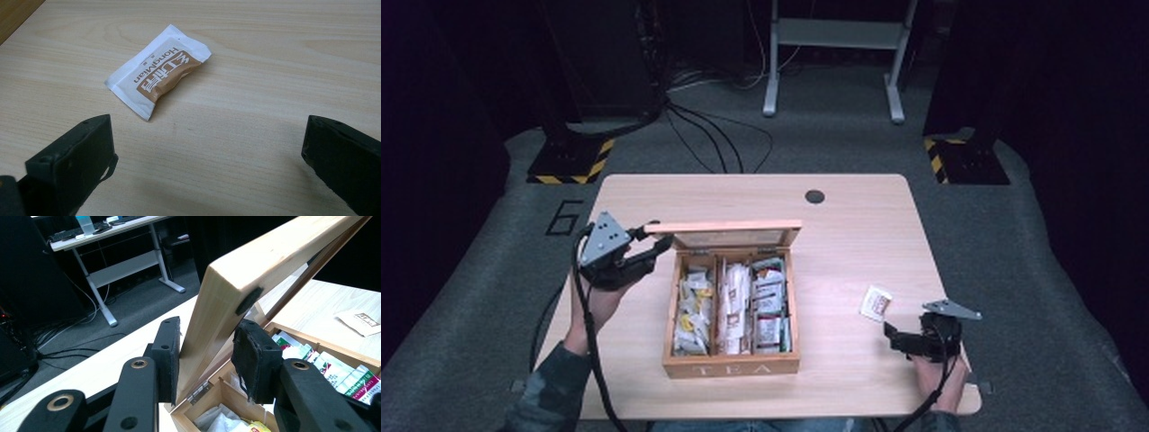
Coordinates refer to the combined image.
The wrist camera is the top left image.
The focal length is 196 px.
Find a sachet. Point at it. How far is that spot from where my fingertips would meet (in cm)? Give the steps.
Where the fingertips would meet: pixel (205, 119), depth ≈ 11.2 cm
Sachet: pixel (157, 76), depth ≈ 12.6 cm
Ahead = object depth − fingertip depth = 12.6 − 11.2 = 1.4 cm
Right of the fingertips ≈ -3.0 cm
Down from the fingertips ≈ -2.7 cm
Total distance = √(ahead² + right² + down²) = √(1.4² + (-3.0)² + (-2.7)²) = 4.3 cm
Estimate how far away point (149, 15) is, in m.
0.182
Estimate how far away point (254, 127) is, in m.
0.114
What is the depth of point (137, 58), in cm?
14.6
